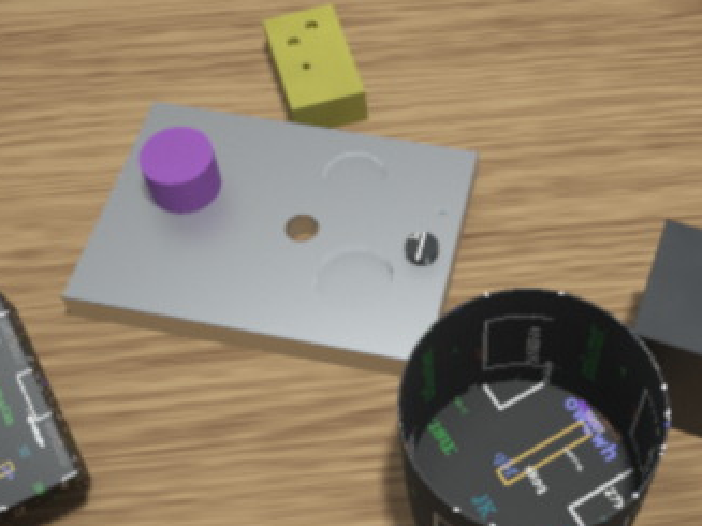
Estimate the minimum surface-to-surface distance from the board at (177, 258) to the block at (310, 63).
0.5 centimetres
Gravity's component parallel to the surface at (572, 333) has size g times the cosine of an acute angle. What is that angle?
0°
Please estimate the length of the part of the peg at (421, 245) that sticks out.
0.8 centimetres
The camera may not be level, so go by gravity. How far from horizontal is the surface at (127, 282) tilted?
0°
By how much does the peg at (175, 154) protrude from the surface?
2.7 centimetres
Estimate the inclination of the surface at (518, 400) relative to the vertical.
90°
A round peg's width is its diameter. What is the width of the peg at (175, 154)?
4.0 centimetres
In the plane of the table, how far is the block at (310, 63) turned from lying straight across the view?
75°
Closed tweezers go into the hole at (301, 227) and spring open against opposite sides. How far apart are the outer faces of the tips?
1.9 centimetres
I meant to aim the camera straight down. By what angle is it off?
33°
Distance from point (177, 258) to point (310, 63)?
15.1 centimetres
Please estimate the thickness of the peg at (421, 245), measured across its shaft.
1.8 centimetres
